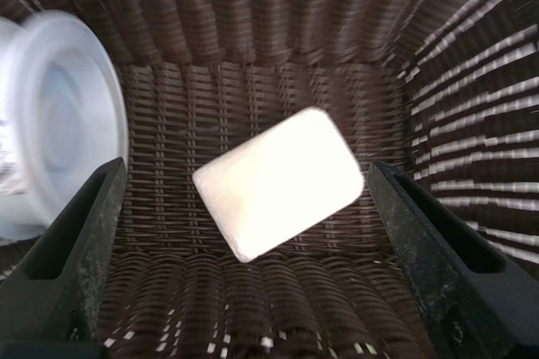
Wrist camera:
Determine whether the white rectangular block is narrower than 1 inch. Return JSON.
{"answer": false}
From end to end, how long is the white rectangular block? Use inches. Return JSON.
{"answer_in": 3.4}
